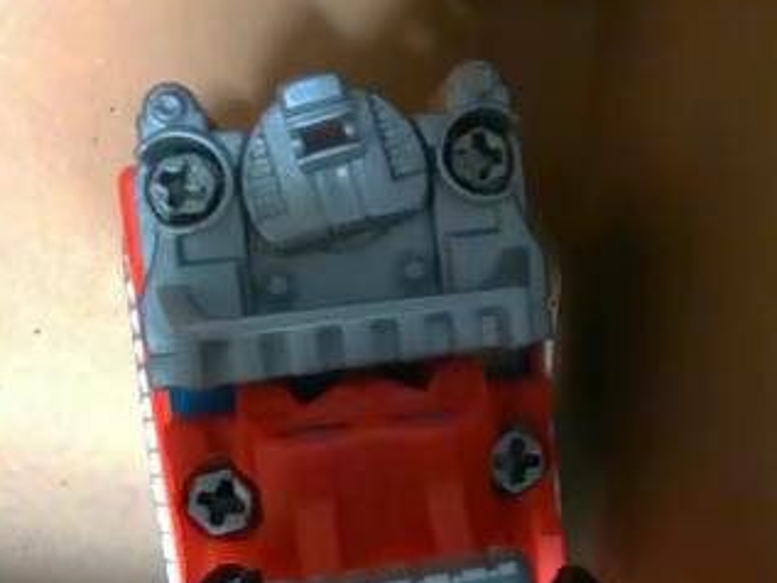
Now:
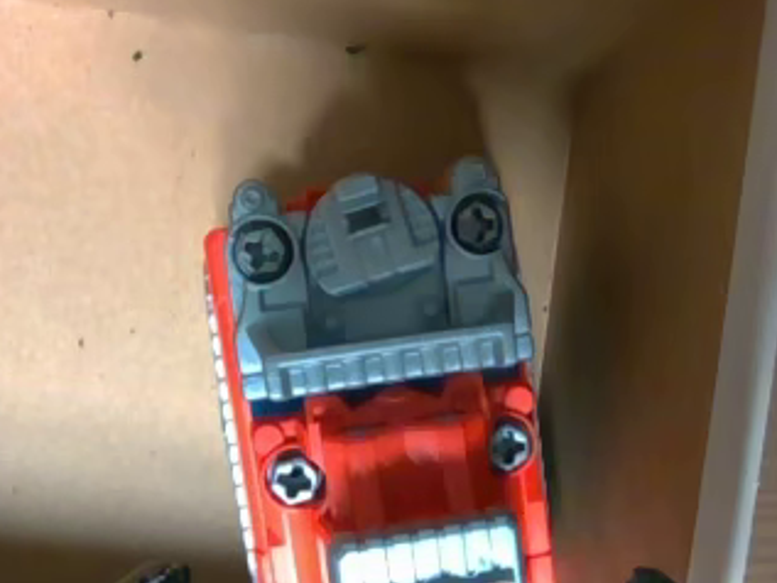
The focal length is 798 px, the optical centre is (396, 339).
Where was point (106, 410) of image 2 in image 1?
[4, 429]
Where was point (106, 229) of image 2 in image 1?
[3, 202]
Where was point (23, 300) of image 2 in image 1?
out of view
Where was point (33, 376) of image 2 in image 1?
out of view
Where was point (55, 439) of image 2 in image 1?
out of view
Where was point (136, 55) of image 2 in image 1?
out of view
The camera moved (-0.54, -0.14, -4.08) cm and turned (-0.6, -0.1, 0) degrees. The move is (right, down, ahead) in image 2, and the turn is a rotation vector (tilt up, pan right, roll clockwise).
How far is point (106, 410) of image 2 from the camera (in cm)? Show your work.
In image 1: (4, 429)
Lens distortion: small
With the camera's turn undone = (4, 429) rotated by (0.6, 0.1, 0) degrees = (6, 420)
Disparity in x = 6 - 106 = -100 px
Pixels from centre = 6 - 396 = -390 px
Depth = (focal length * move right - pixels from centre * move ahead) / disparity = (798 * (-0.54) - (-390) * (-4.08)) / (-100) = (-430.92 - 1591.2) / (-100) = -2022.12 / (-100) = 20.2 cm
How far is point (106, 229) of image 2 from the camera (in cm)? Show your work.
In image 1: (3, 202)
Lens distortion: small
With the camera's turn undone = (3, 202) rotated by (0.6, 0.1, 0) degrees = (4, 194)
Disparity in x = 4 - 106 = -102 px
Pixels from centre = 4 - 396 = -392 px
Depth = (focal length * move right - pixels from centre * move ahead) / disparity = (798 * (-0.54) - (-392) * (-4.08)) / (-102) = (-430.92 - 1599.36) / (-102) = -2030.28 / (-102) = 19.9 cm
